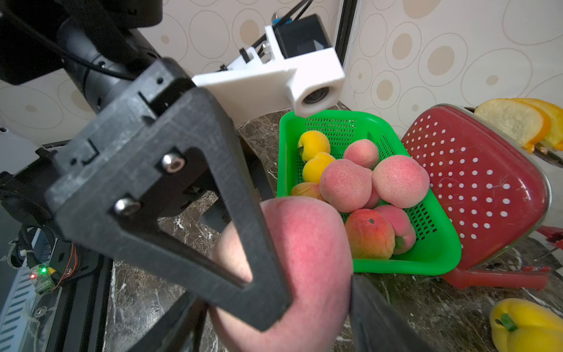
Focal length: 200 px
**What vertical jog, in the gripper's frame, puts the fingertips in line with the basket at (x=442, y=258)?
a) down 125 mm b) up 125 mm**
a)

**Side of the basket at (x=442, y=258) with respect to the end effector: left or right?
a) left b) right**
b)

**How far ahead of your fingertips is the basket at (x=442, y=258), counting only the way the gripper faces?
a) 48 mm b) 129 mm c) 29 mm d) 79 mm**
b)

